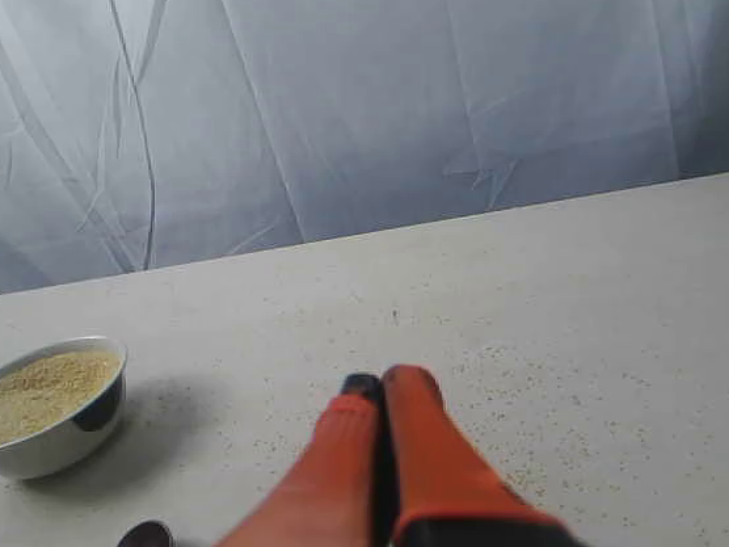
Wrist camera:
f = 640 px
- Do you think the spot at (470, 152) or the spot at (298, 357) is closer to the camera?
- Of the spot at (470, 152) and the spot at (298, 357), nearest the camera position is the spot at (298, 357).
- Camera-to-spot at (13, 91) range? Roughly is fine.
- The z-distance from the camera to the spot at (13, 91) is 82 centimeters.
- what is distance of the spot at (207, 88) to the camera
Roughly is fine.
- Measured from the camera, the spot at (207, 88) is 78 centimeters away.
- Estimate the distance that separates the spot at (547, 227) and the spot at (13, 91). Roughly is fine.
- The vector from the spot at (547, 227) to the spot at (13, 91) has a length of 67 centimeters.
